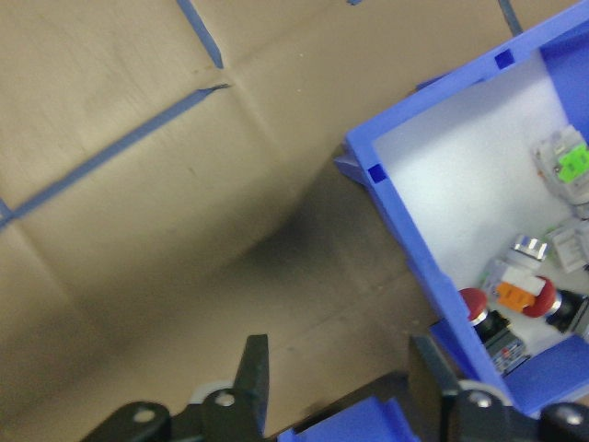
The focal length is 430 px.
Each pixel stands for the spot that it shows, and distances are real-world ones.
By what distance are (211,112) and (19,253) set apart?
219 mm

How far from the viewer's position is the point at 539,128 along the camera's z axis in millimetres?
378

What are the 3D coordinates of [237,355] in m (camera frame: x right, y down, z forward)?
(-0.059, 0.131, 0.416)

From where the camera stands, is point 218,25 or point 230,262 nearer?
point 218,25

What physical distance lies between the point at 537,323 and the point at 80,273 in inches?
17.36

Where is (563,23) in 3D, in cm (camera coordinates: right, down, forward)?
(15.0, -11.2, 24.0)

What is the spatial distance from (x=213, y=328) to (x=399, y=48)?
0.31m

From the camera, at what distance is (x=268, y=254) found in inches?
15.73

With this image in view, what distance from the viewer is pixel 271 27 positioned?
1.193ft

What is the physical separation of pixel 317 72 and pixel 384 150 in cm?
9.0

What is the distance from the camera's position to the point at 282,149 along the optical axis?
15.07 inches

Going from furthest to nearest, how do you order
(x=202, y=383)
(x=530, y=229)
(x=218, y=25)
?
(x=530, y=229), (x=218, y=25), (x=202, y=383)

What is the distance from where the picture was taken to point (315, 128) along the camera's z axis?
381 millimetres

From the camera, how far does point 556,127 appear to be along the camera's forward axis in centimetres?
37.8

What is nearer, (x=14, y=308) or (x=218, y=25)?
(x=218, y=25)

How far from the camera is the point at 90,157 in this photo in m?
0.38

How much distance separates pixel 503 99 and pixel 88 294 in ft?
1.37

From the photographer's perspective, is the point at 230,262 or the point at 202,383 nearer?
the point at 202,383

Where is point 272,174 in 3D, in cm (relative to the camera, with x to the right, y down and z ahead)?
(-2.3, -4.3, 38.7)

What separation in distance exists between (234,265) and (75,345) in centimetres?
17.3

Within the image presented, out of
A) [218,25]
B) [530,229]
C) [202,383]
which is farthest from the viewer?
[530,229]

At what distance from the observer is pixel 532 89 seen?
1.223 feet

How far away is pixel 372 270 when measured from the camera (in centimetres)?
40.6
